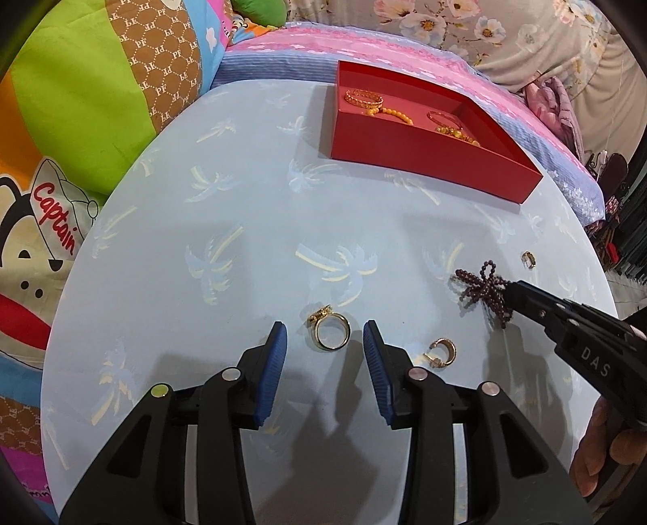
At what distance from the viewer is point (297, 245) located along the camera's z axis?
0.16 metres

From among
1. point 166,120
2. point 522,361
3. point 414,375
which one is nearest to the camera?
point 414,375

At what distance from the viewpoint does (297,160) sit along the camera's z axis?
0.668 feet

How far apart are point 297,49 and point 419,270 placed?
0.51 metres

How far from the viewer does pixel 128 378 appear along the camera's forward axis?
9.5 centimetres

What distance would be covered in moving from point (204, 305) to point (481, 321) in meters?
0.18

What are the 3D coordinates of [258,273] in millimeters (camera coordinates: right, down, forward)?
(-38, 7, 142)

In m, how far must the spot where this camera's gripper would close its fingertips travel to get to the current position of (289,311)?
0.02

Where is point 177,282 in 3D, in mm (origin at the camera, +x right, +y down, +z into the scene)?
(-88, 12, 131)

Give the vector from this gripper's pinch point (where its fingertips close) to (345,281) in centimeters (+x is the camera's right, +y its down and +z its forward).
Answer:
(1.3, -2.3, 1.6)

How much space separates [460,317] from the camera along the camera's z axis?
14.2 centimetres

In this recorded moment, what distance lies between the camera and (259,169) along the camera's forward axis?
0.19 m

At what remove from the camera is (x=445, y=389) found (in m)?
0.07

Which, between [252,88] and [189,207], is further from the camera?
[252,88]

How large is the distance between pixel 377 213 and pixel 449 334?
100 mm

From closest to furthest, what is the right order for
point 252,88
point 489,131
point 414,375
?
point 414,375 < point 489,131 < point 252,88

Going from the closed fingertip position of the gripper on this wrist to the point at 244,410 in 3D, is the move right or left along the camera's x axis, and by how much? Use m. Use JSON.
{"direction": "left", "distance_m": 0.024}

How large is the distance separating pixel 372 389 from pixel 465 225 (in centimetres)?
15.5

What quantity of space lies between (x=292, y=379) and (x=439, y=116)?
0.42m

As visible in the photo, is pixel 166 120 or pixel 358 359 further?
pixel 166 120

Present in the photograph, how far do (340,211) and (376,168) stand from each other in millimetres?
69

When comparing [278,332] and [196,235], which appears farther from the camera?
[196,235]

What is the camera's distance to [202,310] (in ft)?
0.41

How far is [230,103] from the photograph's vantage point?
266 millimetres

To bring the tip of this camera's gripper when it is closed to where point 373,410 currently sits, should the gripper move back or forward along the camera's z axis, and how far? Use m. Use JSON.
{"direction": "back", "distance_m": 0.022}

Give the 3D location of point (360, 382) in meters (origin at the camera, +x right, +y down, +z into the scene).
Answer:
(0.019, 0.062, 0.117)

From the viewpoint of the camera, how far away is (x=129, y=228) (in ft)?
0.48
